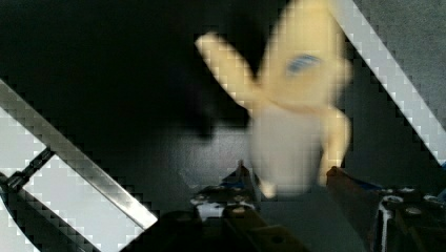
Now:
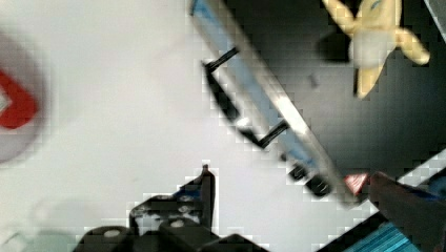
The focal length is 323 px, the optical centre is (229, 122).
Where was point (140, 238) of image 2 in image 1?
on the gripper
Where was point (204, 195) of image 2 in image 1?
on the gripper
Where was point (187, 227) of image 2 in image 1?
on the gripper
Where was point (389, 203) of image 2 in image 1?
on the gripper
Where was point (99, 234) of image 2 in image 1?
on the gripper
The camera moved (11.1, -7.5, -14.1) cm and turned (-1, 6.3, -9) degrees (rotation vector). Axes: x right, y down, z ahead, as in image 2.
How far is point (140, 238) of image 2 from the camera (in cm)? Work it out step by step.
Match in image 1: it moves with the camera, so can't triangulate
Estimated depth ≈ 10.1 cm
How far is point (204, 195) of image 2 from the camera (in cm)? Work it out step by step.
Match in image 1: it moves with the camera, so can't triangulate
Estimated depth ≈ 12.5 cm
